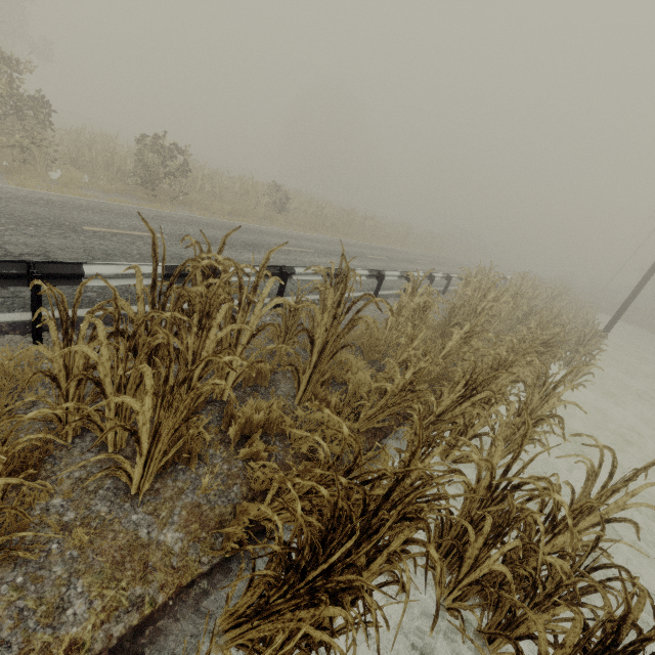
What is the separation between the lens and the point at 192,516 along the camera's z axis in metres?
2.75

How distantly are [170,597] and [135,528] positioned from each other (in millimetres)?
547

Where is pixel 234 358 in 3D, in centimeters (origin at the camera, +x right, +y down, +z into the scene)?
(-65, 22, 229)

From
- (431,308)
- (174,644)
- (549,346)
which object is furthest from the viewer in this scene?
(549,346)

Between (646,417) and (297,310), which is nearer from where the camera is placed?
(297,310)

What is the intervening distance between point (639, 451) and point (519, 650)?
866 cm

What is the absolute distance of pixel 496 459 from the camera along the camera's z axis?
2936mm

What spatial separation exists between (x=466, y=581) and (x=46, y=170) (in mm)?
17193

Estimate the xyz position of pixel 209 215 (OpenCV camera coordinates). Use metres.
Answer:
(-5.18, -4.91, 14.34)

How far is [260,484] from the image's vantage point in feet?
10.7

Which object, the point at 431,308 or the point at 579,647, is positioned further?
the point at 431,308

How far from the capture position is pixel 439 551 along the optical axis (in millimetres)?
3178

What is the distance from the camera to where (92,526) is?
7.94ft

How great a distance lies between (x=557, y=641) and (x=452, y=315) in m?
6.57

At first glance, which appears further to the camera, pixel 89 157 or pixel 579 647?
pixel 89 157

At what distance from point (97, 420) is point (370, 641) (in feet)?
9.64

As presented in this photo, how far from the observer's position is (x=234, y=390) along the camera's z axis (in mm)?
4301

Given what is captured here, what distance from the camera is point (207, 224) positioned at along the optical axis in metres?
11.4

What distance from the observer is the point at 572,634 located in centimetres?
187

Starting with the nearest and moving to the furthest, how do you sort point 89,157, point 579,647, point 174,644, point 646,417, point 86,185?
point 579,647
point 174,644
point 646,417
point 86,185
point 89,157

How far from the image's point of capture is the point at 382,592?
1.43 metres

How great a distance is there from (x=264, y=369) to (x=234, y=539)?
6.96 ft

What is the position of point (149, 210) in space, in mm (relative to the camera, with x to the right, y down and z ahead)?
(-5926, -3911, 10930)
